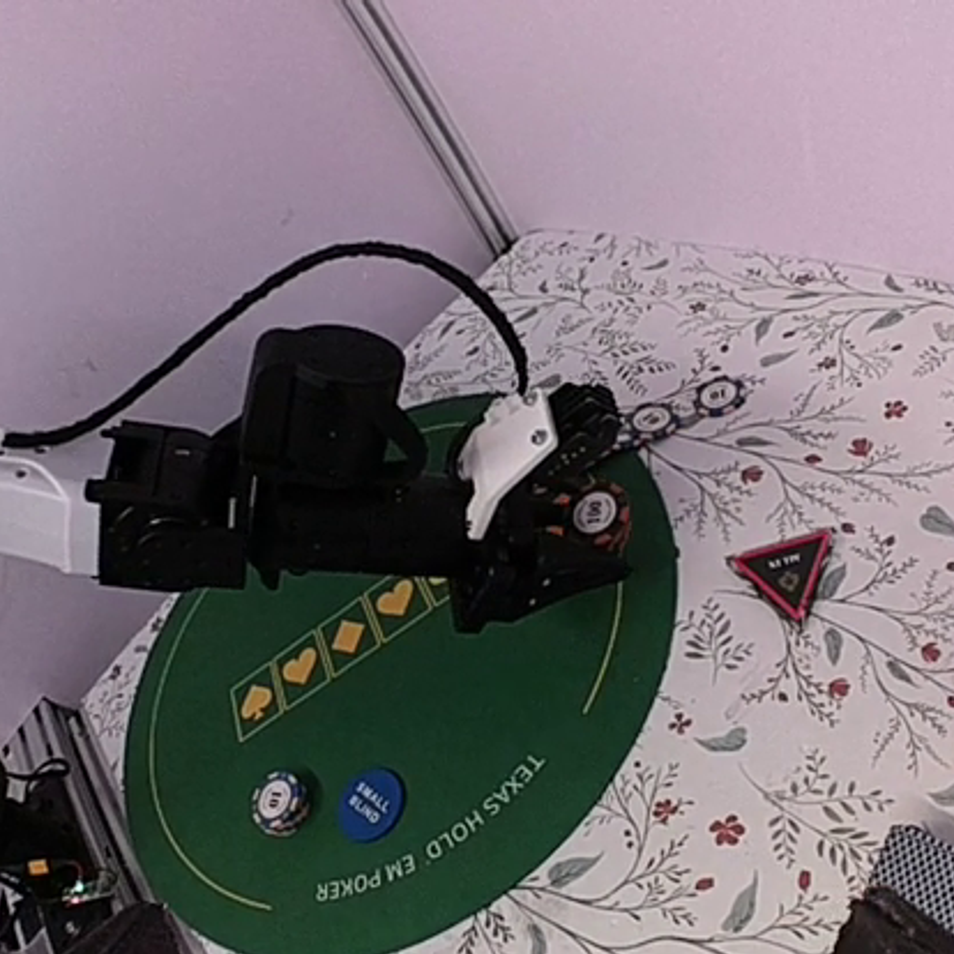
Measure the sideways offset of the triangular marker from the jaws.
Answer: 0.161 m right
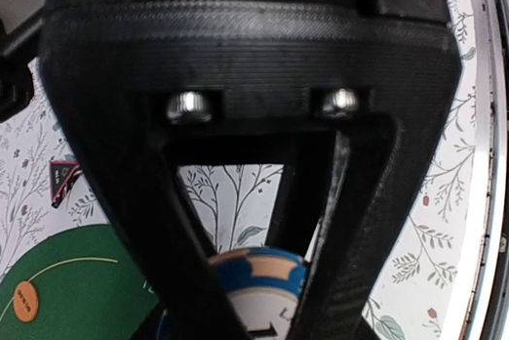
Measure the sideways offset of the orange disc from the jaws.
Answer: 0.266 m left
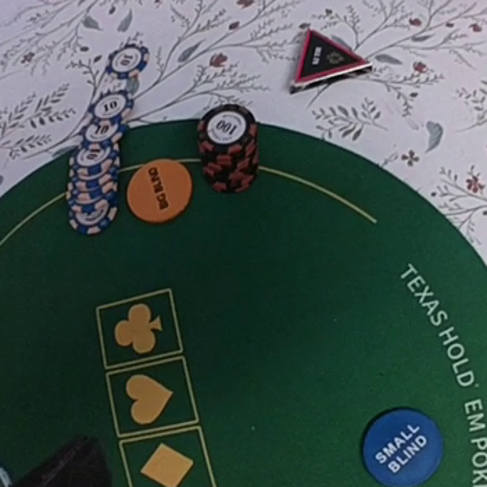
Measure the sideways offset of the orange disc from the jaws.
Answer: 0.099 m left
